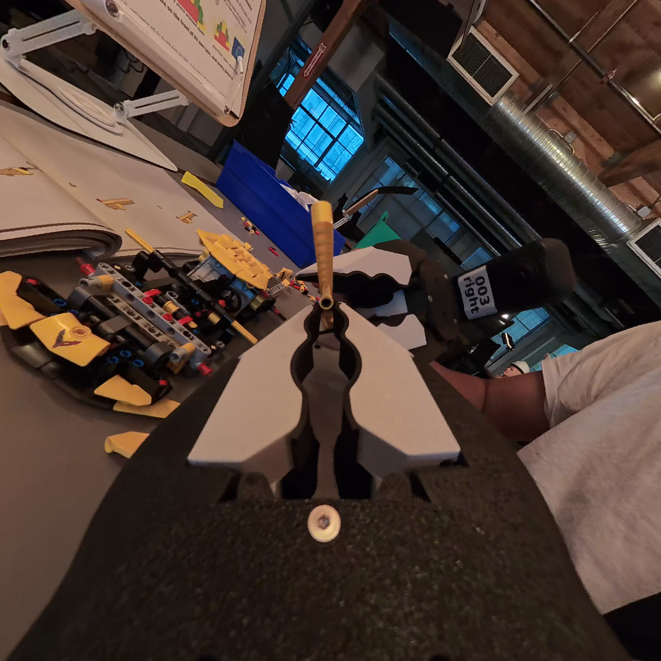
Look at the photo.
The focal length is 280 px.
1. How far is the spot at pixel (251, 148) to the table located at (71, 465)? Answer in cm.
Approx. 157.6 cm
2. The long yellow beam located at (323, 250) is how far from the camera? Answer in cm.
Approx. 11.6 cm
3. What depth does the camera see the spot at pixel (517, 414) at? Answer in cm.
Approx. 38.1 cm
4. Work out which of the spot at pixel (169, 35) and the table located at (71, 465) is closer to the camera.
The table located at (71, 465)
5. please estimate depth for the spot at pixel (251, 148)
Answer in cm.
Approx. 135.0 cm
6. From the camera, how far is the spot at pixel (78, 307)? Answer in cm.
Approx. 15.1 cm
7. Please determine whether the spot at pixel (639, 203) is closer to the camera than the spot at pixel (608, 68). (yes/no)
No
